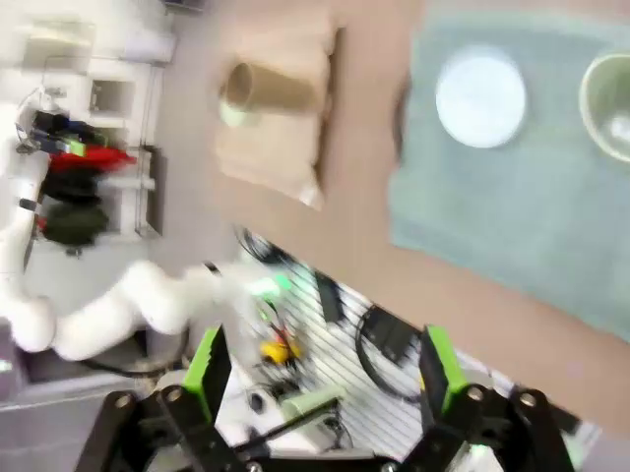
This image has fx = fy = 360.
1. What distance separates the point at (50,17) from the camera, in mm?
~2404 mm
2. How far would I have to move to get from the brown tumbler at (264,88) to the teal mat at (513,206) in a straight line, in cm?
~43.8 cm
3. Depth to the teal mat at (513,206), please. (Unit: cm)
~39.7 cm
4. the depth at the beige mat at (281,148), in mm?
~721 mm
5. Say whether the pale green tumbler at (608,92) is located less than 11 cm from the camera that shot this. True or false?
false
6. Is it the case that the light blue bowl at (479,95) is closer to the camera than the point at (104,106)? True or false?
true
